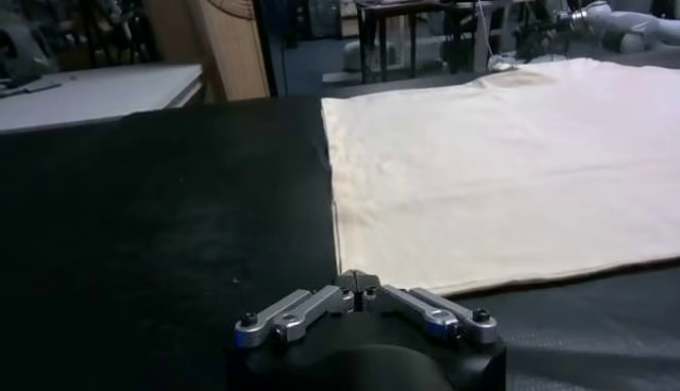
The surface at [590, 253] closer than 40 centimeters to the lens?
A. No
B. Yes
B.
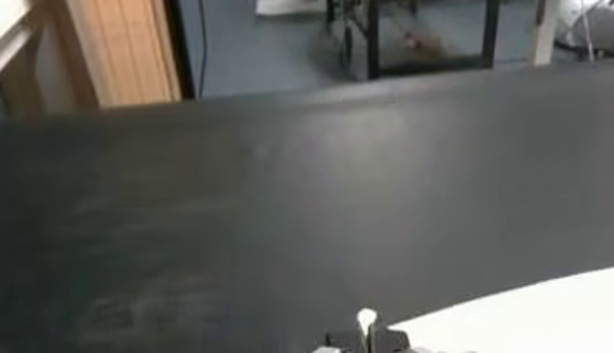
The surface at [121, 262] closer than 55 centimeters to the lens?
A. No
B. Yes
B.
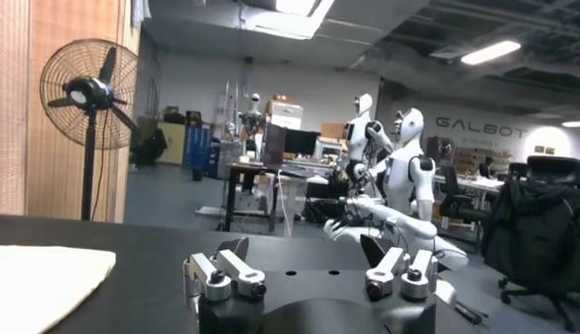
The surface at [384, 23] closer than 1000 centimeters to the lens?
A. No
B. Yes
B.
